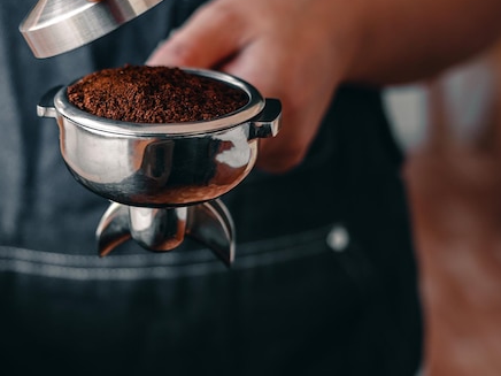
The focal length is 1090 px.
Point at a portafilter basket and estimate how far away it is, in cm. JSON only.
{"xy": [163, 168], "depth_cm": 35.3}
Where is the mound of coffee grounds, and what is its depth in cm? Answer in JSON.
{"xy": [154, 94], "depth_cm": 38.3}
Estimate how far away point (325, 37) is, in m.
0.554
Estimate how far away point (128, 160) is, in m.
0.353
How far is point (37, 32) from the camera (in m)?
0.379
